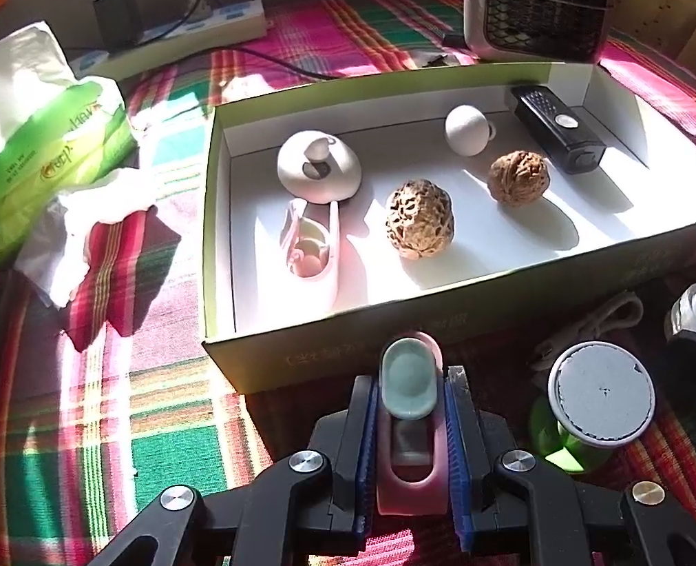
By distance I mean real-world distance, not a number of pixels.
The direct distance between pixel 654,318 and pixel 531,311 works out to 6.3 centimeters.
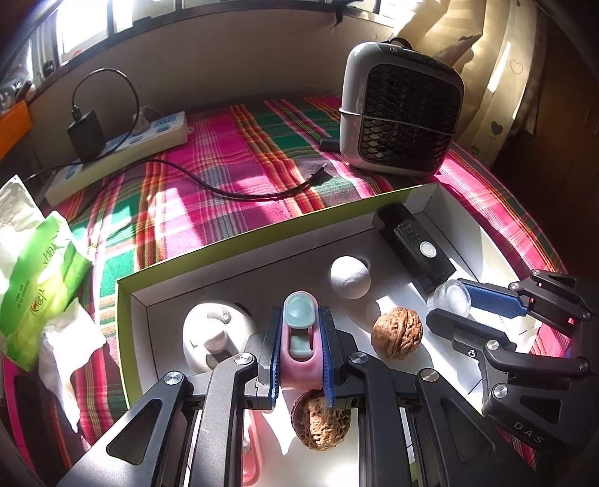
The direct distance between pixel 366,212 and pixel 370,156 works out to 7.9 centimeters.
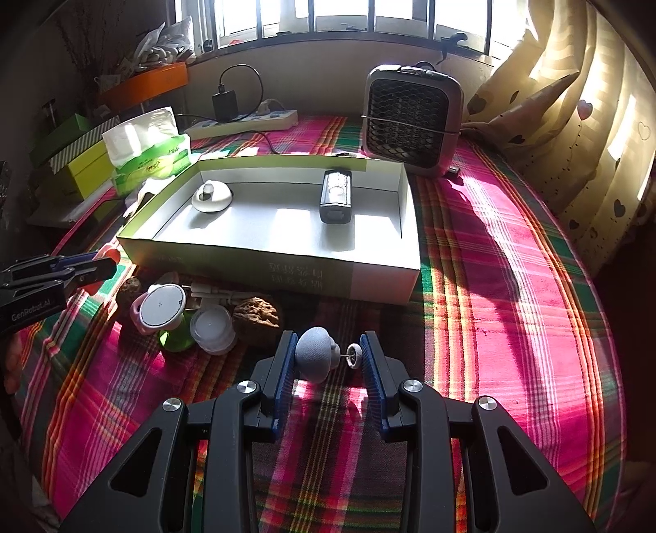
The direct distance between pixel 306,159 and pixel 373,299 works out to 16.8 centimeters.
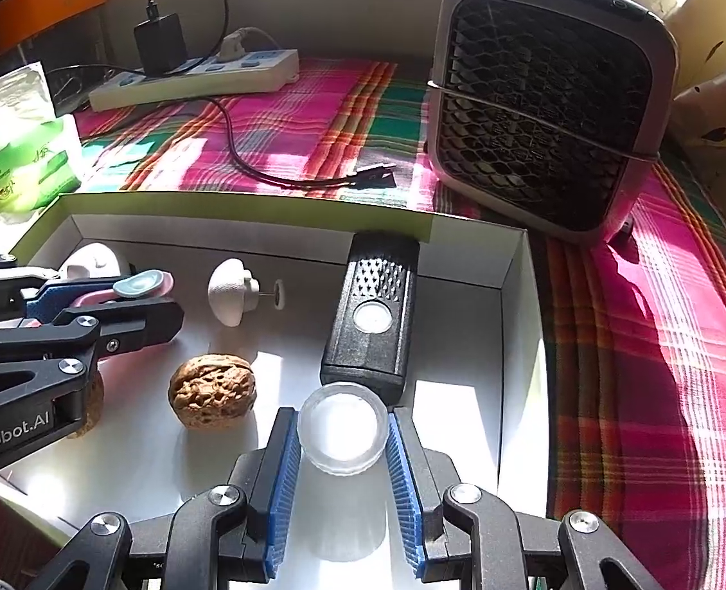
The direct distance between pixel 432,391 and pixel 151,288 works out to 11.5 centimeters.
